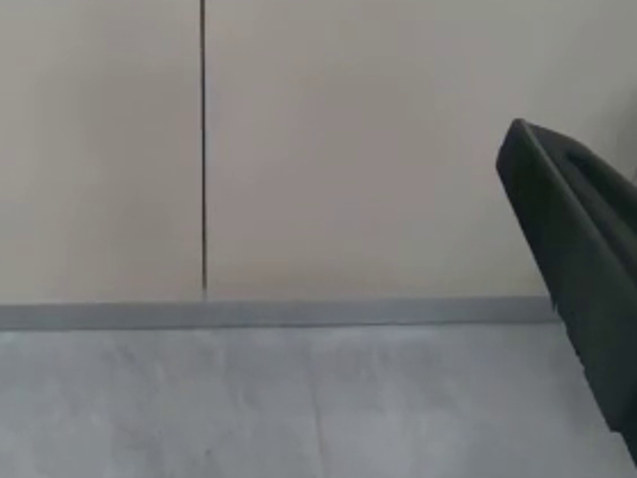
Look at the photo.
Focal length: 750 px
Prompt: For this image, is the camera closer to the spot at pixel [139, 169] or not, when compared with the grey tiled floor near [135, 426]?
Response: Yes

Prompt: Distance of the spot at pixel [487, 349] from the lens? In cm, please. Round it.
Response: Around 95 cm.

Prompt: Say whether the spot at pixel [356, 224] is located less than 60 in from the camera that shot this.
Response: Yes

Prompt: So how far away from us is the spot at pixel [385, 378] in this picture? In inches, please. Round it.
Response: The spot at pixel [385, 378] sits about 35 in away.

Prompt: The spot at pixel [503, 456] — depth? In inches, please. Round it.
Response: Somewhere near 33 in.

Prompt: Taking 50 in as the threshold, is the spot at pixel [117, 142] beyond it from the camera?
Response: No

